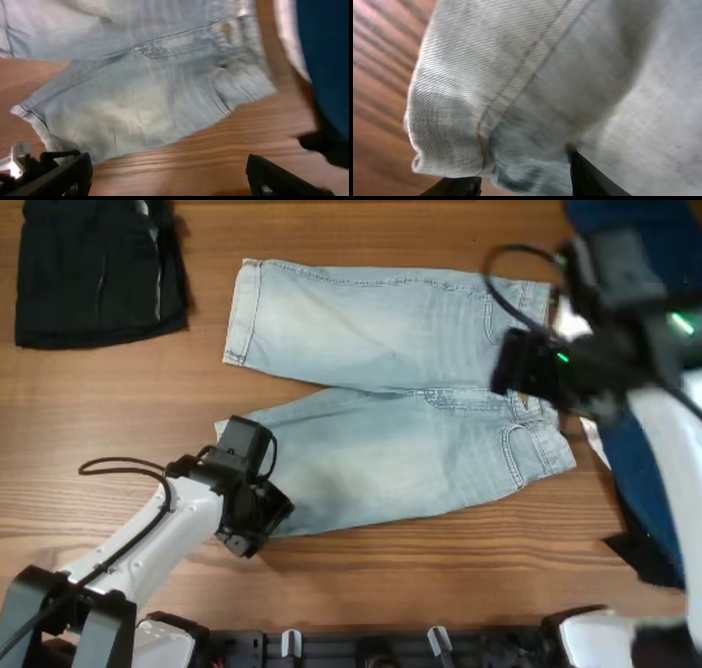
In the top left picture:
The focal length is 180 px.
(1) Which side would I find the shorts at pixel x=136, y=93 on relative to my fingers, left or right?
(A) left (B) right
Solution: A
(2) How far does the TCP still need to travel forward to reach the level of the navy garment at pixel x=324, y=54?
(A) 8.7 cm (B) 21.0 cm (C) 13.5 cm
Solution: B
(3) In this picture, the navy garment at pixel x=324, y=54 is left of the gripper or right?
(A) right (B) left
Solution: A
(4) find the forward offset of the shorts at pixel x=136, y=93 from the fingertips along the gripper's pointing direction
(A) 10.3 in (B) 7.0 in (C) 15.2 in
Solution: A
